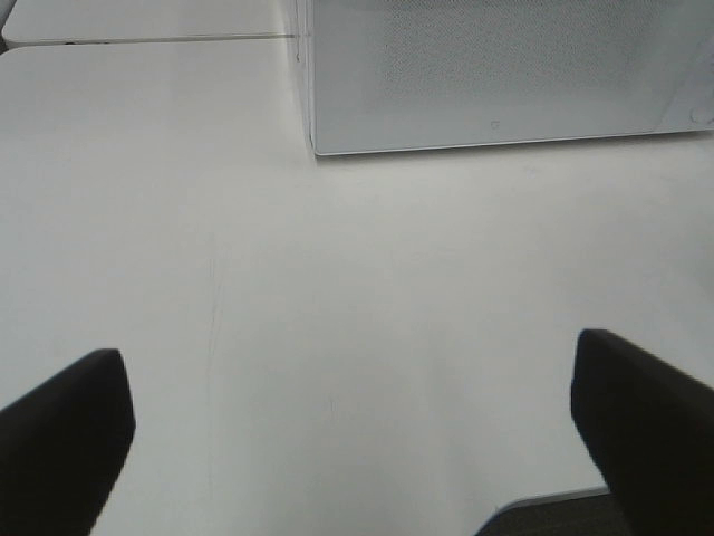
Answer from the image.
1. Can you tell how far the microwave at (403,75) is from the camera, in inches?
18.0 in
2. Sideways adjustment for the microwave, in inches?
Right: 1.8 in
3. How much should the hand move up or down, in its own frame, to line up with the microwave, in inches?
Up: 1.6 in
